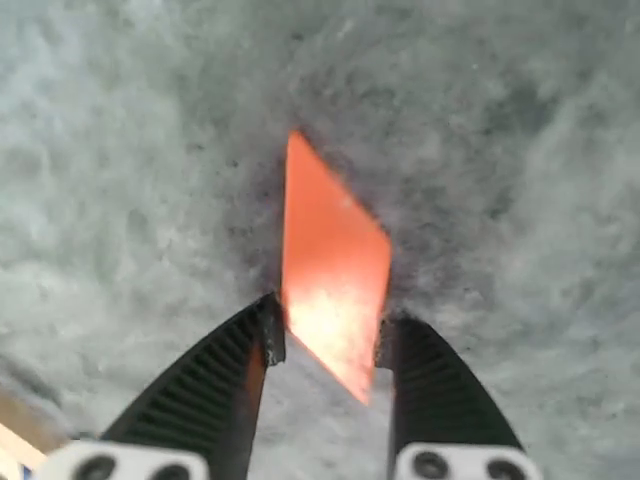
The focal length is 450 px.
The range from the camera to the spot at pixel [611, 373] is 124 millimeters.
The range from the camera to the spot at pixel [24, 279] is 122 millimeters.
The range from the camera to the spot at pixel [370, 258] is 107 millimeters.
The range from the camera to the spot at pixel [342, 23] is 93 millimeters.
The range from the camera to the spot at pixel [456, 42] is 93 millimeters.
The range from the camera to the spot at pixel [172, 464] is 73 millimeters.
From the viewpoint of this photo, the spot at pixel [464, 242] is 111 millimeters away.
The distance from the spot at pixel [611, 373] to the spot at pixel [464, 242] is 58 millimeters.
